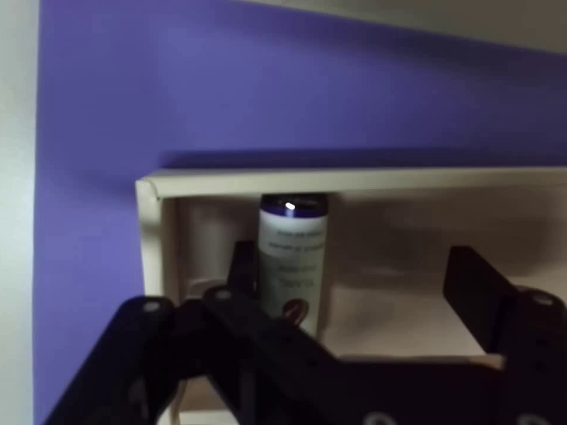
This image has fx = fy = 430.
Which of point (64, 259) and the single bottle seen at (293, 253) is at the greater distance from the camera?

point (64, 259)

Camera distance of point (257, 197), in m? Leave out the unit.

0.164

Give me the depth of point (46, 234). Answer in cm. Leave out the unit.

16.7

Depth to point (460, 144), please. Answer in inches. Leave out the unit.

6.6

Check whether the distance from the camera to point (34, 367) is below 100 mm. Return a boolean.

false

